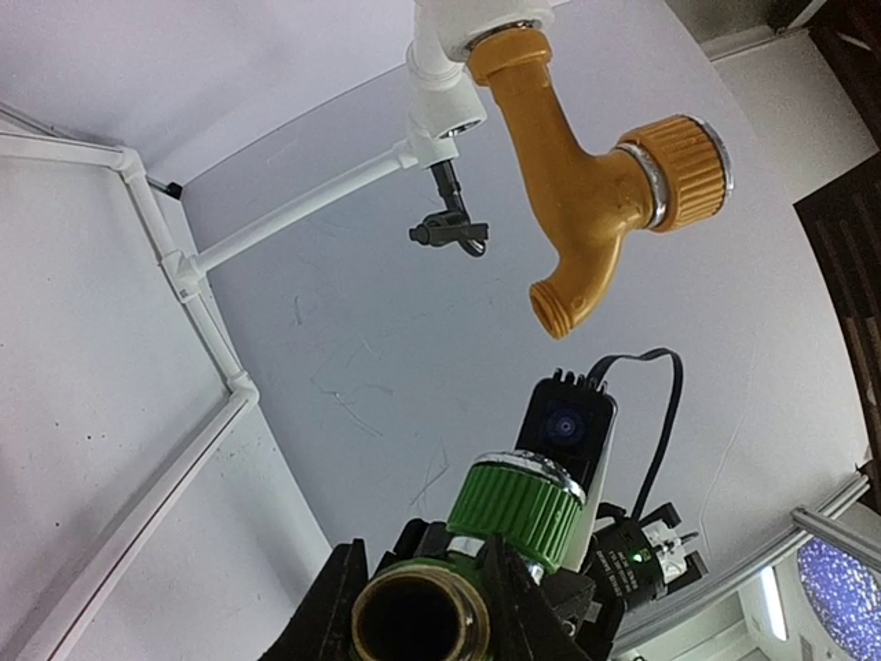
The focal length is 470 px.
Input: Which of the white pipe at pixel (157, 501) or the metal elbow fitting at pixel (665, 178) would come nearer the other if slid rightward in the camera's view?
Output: the white pipe
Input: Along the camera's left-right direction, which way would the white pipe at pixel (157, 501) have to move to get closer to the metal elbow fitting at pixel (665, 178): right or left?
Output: right
